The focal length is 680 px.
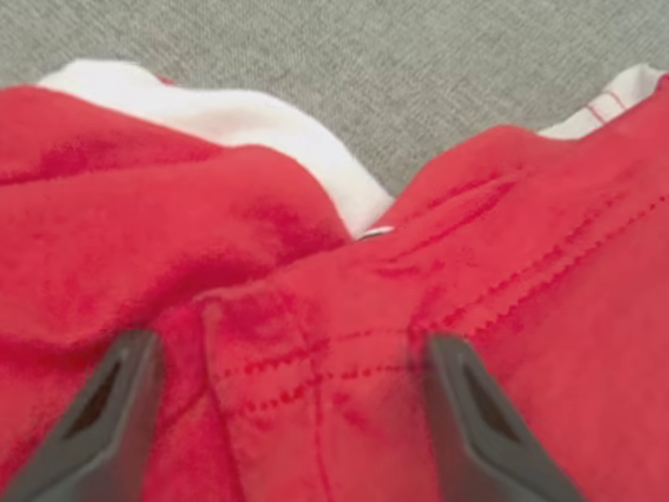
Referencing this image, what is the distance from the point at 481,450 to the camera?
8.1 cm

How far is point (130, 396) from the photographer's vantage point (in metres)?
0.08

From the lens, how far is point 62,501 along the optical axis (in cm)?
6.9

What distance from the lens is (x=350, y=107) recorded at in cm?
16.0

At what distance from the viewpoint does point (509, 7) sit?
19.0cm

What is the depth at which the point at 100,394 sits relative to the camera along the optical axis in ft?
0.28

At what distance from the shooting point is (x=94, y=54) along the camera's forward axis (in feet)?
0.50

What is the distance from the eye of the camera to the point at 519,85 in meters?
0.17

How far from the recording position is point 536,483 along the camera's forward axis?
77 mm
